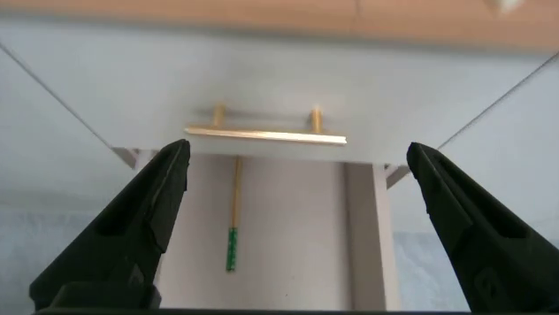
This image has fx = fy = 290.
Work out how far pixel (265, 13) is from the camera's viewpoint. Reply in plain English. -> The z-distance from the camera to pixel (265, 13) is 17.3cm.
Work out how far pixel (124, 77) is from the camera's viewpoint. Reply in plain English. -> The z-distance from the camera to pixel (124, 77) is 24.3cm.
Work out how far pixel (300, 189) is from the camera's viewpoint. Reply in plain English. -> The z-distance from the camera to pixel (300, 189) is 54.1cm.
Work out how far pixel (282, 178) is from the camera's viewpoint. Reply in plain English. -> The z-distance from the camera to pixel (282, 178) is 54.8cm.
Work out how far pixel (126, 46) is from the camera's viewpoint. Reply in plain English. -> The z-distance from the camera to pixel (126, 46) is 21.1cm.
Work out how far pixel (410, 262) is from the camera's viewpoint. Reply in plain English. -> The z-distance from the camera to pixel (410, 262) is 84.9cm.
